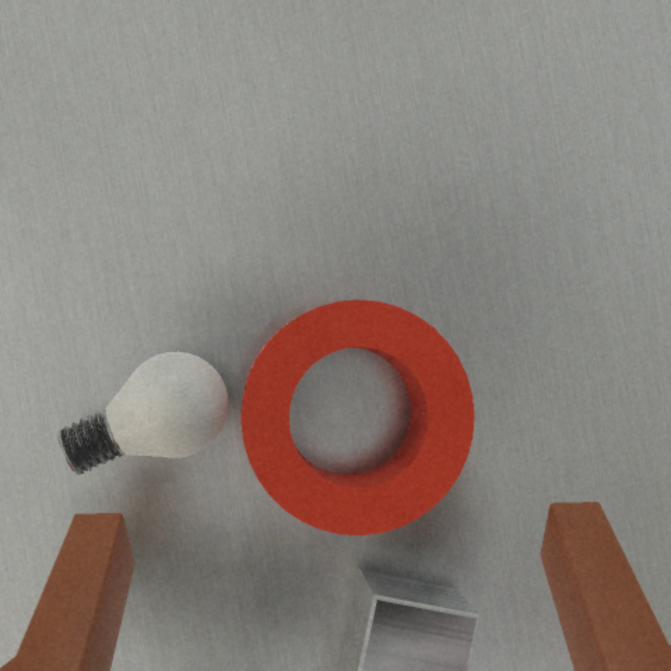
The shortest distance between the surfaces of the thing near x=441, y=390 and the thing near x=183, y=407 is 3 mm.
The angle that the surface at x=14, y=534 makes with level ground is 0 deg.
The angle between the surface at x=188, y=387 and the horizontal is 28 deg.
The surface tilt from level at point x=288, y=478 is 0 deg.
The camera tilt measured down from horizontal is 83 deg.
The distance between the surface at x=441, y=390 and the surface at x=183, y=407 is 58 mm.
